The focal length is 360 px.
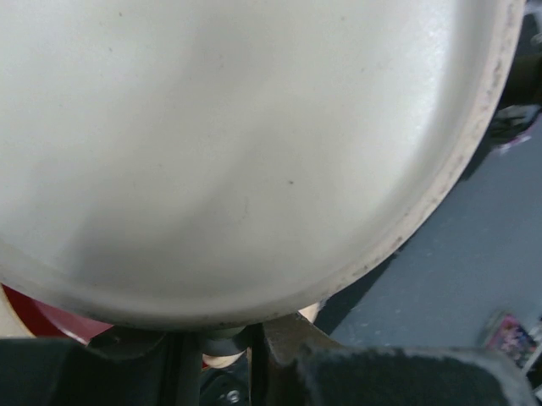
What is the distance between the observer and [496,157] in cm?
54.4

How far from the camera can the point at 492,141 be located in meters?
0.53

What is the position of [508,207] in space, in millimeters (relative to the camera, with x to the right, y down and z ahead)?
(366, 7, 585)

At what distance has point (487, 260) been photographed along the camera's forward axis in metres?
0.59

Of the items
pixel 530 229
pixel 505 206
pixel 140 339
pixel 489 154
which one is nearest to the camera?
pixel 140 339

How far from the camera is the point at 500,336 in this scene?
2.087ft

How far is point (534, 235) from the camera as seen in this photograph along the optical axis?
637mm

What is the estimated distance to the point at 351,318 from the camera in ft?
1.57

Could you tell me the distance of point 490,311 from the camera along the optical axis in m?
0.63

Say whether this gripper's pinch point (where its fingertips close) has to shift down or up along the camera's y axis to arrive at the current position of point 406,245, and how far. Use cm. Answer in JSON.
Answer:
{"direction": "down", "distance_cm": 3.2}

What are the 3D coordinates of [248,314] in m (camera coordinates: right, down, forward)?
(-0.005, 0.026, 0.084)

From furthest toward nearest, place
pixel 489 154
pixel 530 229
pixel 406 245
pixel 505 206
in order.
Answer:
1. pixel 530 229
2. pixel 505 206
3. pixel 489 154
4. pixel 406 245

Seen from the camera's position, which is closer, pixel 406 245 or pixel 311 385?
pixel 311 385

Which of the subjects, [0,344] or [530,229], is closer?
[0,344]

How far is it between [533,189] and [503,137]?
130 mm

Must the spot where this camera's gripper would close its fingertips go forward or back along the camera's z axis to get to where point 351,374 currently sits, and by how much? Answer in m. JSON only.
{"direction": "back", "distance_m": 0.115}

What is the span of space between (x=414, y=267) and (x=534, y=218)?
0.27m

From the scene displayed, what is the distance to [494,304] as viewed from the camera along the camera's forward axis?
626mm

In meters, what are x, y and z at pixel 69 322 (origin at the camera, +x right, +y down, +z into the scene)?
(-0.173, 0.103, 0.299)

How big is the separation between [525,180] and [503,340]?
0.899 ft

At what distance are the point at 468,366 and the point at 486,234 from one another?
622 millimetres

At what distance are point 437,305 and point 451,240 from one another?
0.10 meters

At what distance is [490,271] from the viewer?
60.0 cm

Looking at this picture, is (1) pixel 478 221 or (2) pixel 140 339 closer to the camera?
(2) pixel 140 339

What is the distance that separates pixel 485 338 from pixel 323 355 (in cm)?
73.0

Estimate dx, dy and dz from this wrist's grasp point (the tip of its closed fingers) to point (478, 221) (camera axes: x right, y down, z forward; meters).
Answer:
(0.325, 0.002, 0.410)

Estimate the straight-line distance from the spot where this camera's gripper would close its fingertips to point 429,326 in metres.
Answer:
0.51
